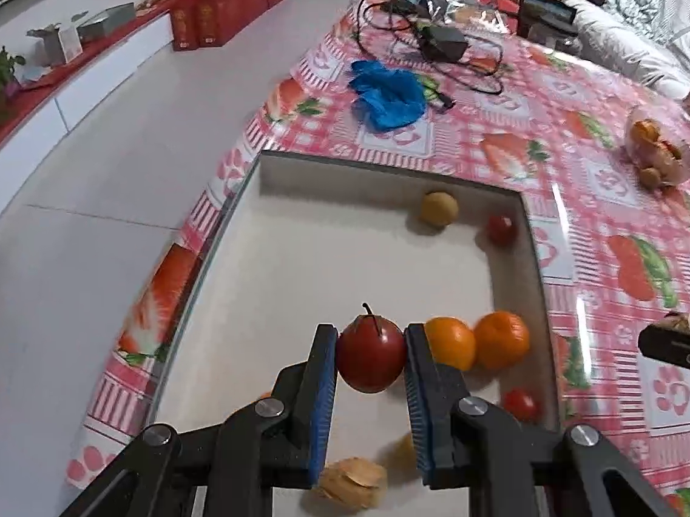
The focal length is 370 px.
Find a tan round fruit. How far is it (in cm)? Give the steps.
Pixel: (439, 210)
Edges: (421, 205), (458, 213)
Apparent size = √((458 - 421)² + (213 - 205)²) = 38 px
Physical size ≈ 2.8 cm
Depth = focal length · physical size / apparent size = 370 · 2.8 / 38 = 27.3 cm
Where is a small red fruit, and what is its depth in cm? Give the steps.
Pixel: (372, 350)
Edges: (343, 331), (398, 376)
Apparent size = √((398 - 343)² + (376 - 331)²) = 71 px
Physical size ≈ 2.2 cm
Depth = focal length · physical size / apparent size = 370 · 2.2 / 71 = 11.5 cm
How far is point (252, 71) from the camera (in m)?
1.59
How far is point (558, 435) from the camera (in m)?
0.07
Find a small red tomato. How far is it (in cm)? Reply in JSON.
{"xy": [520, 405], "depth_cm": 18.1}
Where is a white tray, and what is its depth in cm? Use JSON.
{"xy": [315, 237], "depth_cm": 26.9}
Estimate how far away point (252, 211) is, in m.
0.27
